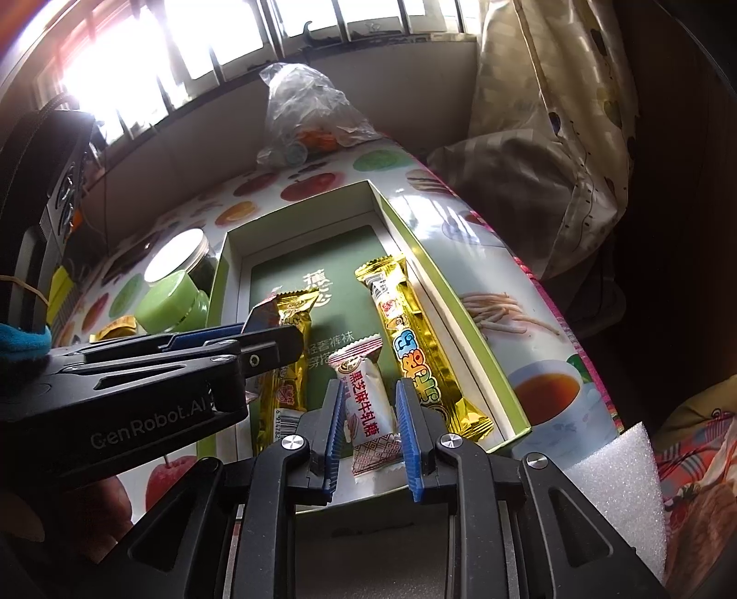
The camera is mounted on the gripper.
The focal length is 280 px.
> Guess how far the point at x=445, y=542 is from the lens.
92 millimeters
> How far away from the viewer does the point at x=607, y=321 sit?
481 millimeters
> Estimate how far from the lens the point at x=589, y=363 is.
131 millimeters
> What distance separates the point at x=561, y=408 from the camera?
117 millimeters
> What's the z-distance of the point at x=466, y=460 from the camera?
69 millimeters
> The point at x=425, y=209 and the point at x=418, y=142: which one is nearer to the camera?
The point at x=425, y=209
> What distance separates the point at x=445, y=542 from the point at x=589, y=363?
129 millimeters
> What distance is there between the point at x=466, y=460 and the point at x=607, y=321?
670 millimeters
